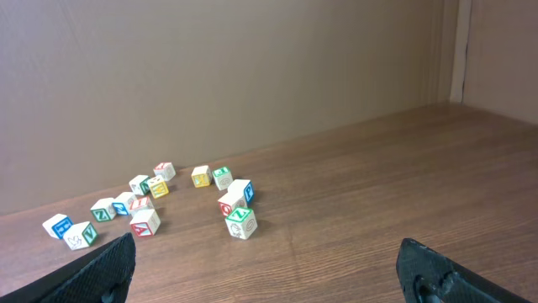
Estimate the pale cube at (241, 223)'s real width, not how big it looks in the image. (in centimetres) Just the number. 3.9
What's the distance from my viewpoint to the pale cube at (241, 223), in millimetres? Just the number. 370
